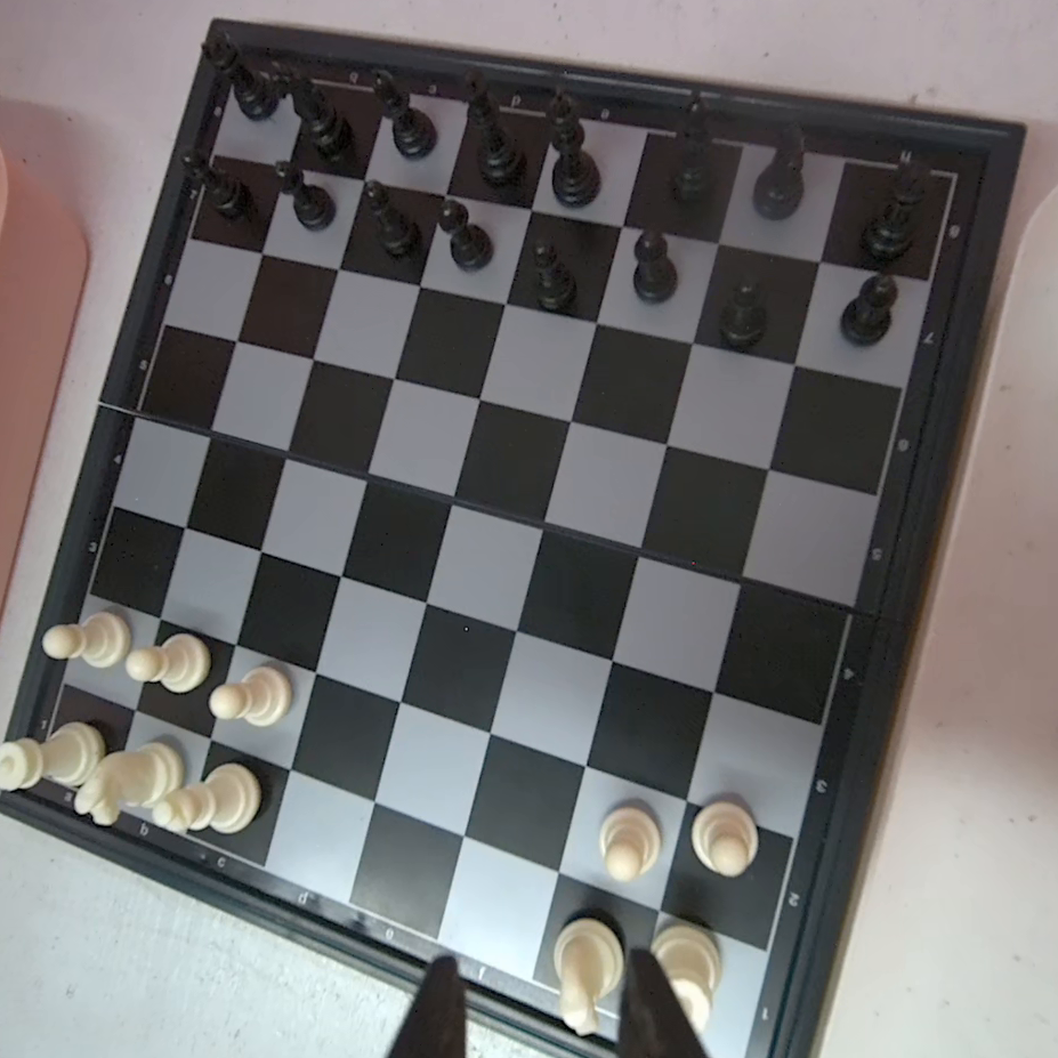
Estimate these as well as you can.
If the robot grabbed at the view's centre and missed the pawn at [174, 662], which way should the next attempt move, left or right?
left
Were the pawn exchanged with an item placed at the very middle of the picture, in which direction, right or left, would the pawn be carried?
right
